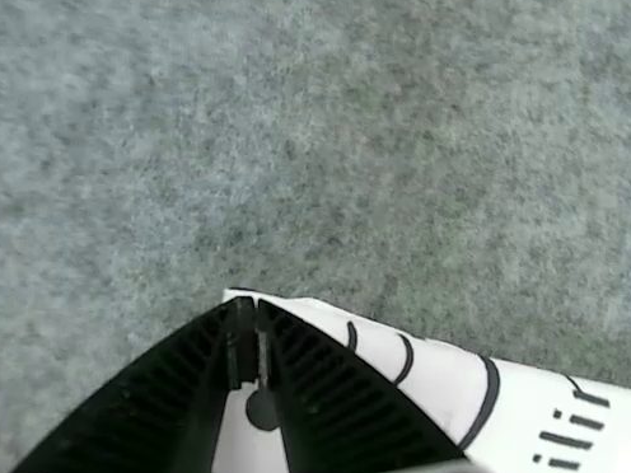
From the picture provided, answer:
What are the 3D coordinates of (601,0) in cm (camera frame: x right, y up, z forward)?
(8.2, 6.8, 17.0)

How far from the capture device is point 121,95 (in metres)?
0.122

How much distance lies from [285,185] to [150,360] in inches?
2.09

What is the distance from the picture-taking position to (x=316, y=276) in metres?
0.141

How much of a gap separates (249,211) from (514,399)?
0.250 ft

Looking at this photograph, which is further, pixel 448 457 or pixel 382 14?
pixel 382 14

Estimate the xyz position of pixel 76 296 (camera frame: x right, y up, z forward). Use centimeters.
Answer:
(-5.1, -1.3, 12.1)

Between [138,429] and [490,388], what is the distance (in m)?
0.085

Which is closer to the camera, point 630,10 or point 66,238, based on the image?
point 66,238

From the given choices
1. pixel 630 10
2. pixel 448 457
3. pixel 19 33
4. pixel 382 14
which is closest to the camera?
pixel 448 457

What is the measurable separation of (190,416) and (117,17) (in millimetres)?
84

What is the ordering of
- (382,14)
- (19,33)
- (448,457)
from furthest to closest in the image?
1. (382,14)
2. (19,33)
3. (448,457)

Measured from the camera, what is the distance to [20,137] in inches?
4.54

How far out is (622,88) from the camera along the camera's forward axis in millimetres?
176

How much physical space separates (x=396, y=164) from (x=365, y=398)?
6.9 centimetres

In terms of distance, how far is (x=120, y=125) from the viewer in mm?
122

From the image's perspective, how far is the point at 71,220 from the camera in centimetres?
12.0

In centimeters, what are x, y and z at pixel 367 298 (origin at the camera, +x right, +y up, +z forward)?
(1.3, -1.5, 14.6)

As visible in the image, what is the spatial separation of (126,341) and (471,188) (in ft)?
0.314

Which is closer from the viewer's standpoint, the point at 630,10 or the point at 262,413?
the point at 262,413

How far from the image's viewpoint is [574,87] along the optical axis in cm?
16.9

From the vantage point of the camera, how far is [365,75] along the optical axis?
0.469 ft

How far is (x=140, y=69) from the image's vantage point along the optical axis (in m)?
0.123
